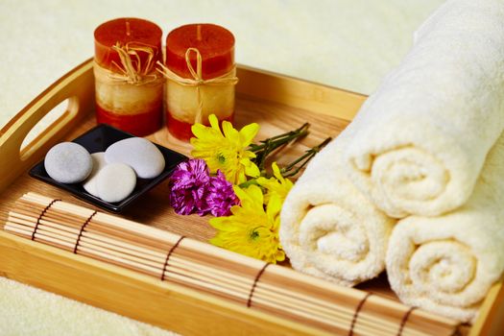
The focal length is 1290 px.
the raffia twine bow at <198, 78> observed depth (centimetres) ... 116.1
depth order the red candle at <129, 75> vs the white terry towel at <333, 224> - farther ... red candle
the point at <322, 224> z distance from camera (centimetres) ... 99.4
the stack of stones camera depth (centimetres) ... 111.7
